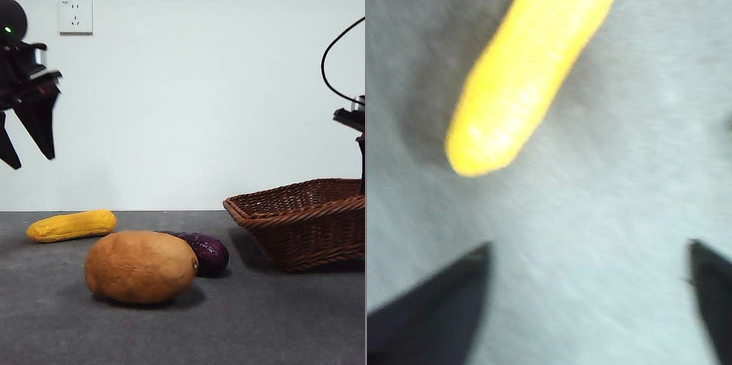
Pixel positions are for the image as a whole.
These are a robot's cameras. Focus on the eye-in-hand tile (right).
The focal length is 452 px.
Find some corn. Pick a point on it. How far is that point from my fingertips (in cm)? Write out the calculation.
Where the fingertips would meet: at (590, 255), depth ≈ 13.3 cm
Corn: at (533, 55), depth ≈ 21.3 cm
Forward = object depth - fingertip depth = 21.3 - 13.3 = 8.0 cm
Right of the fingertips ≈ -2.7 cm
Down from the fingertips ≈ -7.8 cm
Distance = √(forward² + right² + down²) = √(8.0² + (-2.7)² + (-7.8)²) = 11.5 cm
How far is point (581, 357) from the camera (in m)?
0.248
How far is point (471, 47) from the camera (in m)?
0.244
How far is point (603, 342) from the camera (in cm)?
25.1
